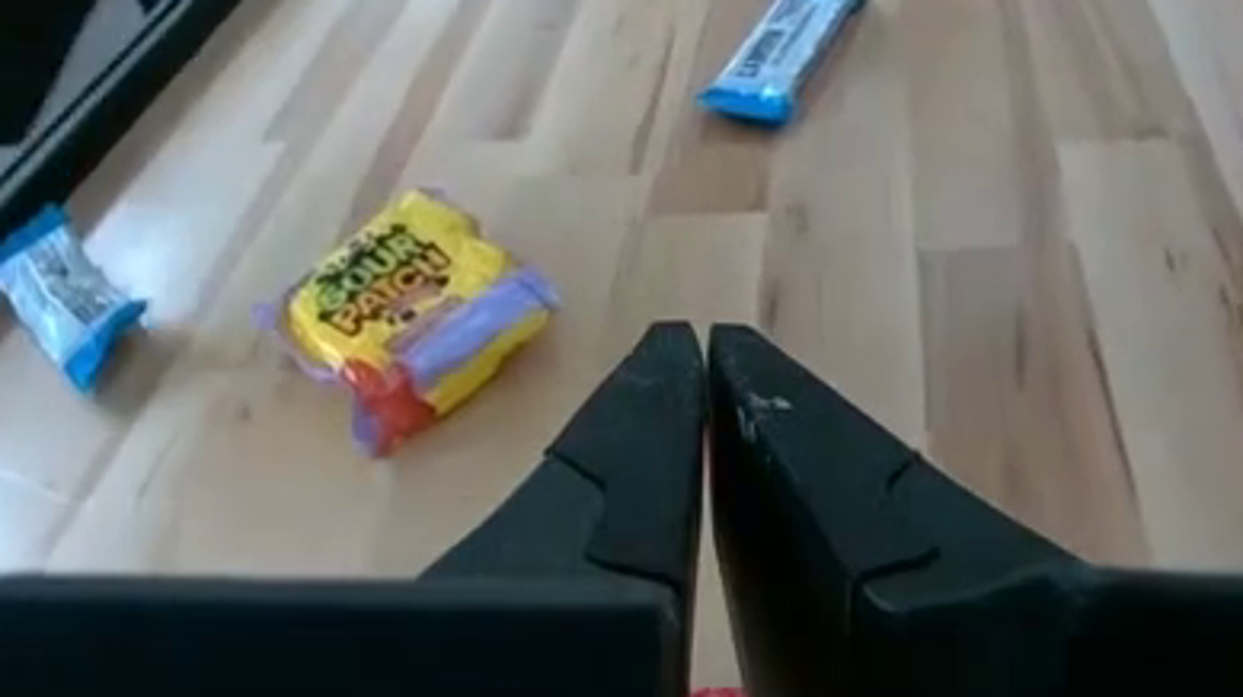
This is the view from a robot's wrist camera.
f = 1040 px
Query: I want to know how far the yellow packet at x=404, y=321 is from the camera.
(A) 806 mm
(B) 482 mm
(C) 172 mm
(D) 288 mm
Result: (D)
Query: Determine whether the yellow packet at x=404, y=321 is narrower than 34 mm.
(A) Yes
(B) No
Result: (B)
